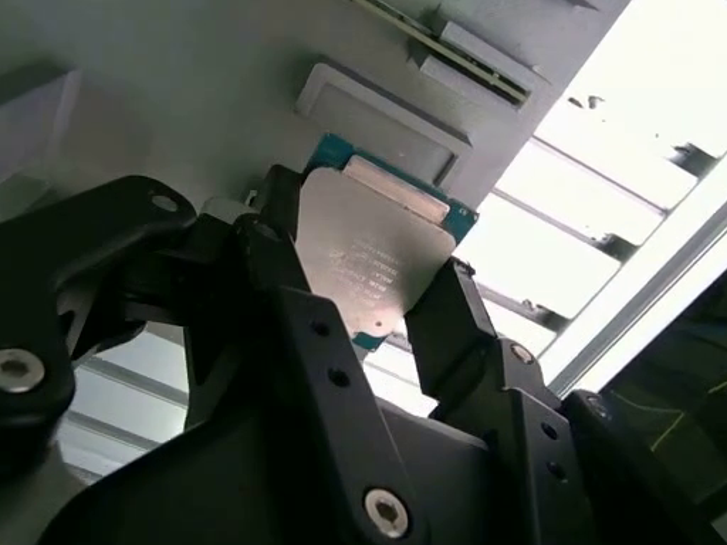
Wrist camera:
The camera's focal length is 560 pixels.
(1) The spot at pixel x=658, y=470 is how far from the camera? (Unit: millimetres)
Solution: 101
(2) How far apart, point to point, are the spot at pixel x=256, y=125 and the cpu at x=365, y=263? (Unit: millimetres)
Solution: 75
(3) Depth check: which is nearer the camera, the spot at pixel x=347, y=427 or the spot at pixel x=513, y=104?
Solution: spot at pixel x=347, y=427
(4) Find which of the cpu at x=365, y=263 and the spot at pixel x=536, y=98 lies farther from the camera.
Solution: spot at pixel x=536, y=98
